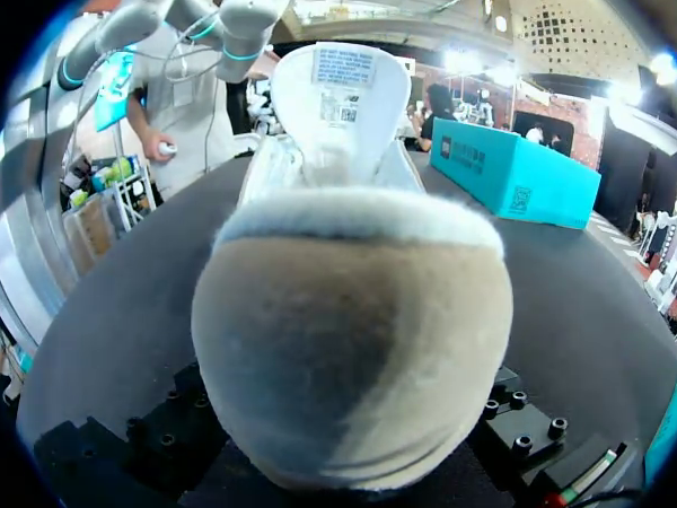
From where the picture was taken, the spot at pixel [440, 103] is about 1345 millimeters away.
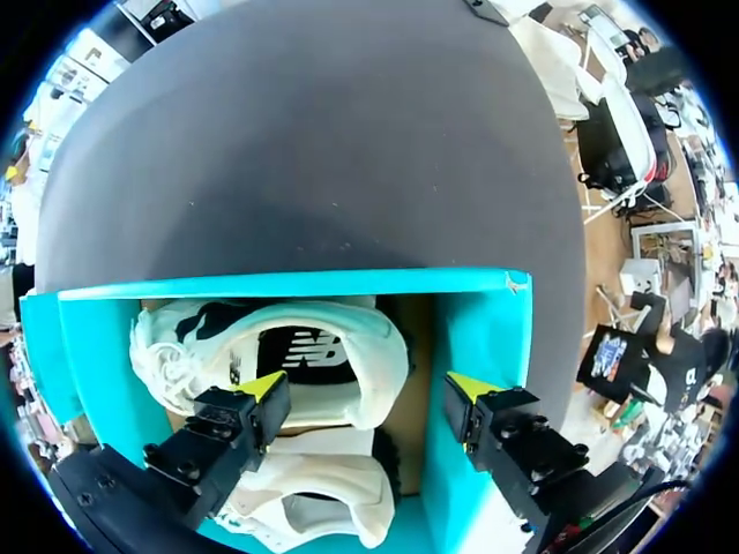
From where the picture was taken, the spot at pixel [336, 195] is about 221 millimeters away.
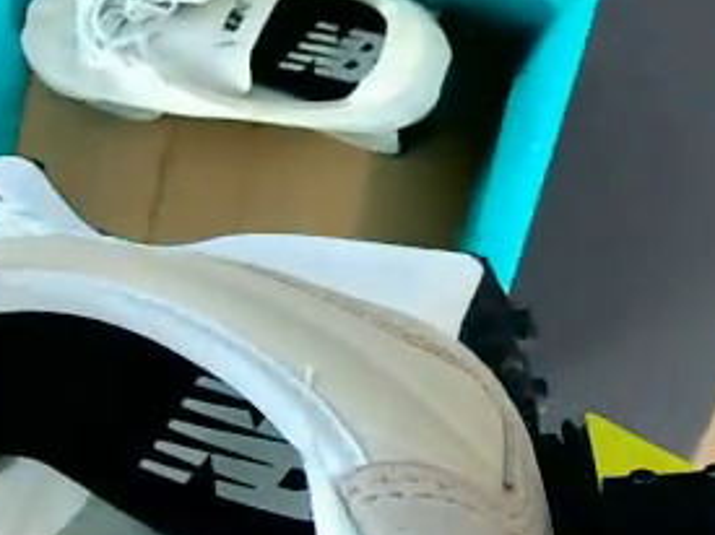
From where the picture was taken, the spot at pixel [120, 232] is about 378 millimeters away.
